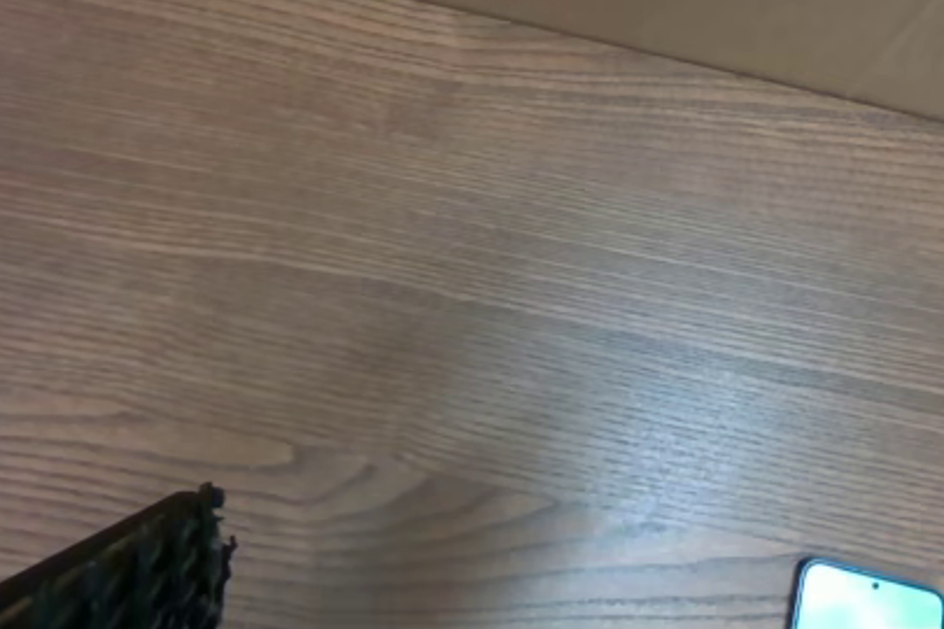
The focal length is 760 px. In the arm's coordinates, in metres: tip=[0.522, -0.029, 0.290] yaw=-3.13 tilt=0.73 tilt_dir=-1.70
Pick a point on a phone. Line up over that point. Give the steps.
Phone: pixel (868, 618)
Spot straight below the gripper: (510, 488)
Offset right in the image ~ 0.177 m
Offset up in the image ~ -0.061 m
Image right, in the arm's axes = (cos(yaw), sin(yaw)) = (cos(-3.13), sin(-3.13)) = (-1.000, -0.012)
Image up, in the arm's axes = (-sin(yaw), cos(yaw)) = (0.012, -1.000)
Move = offset right * image right + offset up * image up = 0.177 * (-1.000, -0.012) + (-0.061) * (0.012, -1.000) = (-0.178, 0.059) m
Target = tip + move = (0.522, -0.029) + (-0.178, 0.059) = (0.344, 0.030) m
Length of the move = sqrt((-0.178)**2 + 0.059**2) = 0.188 m
Already lined up (within 0.02 m)? 0.188 >= 0.02, so no
